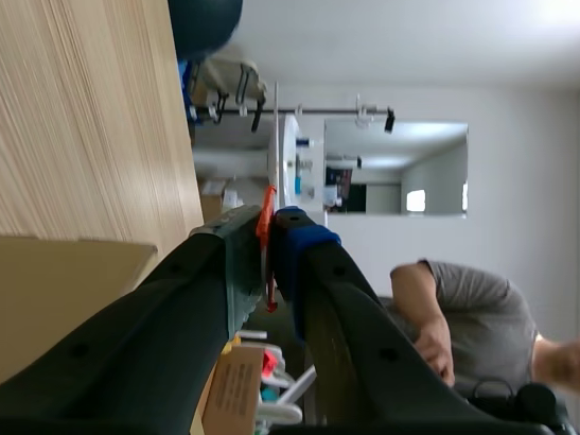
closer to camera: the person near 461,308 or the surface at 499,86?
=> person near 461,308
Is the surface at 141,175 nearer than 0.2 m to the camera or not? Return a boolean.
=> false
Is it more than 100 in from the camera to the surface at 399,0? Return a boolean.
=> false
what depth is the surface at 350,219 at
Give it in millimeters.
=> 2637
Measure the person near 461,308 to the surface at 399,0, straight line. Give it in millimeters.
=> 1262
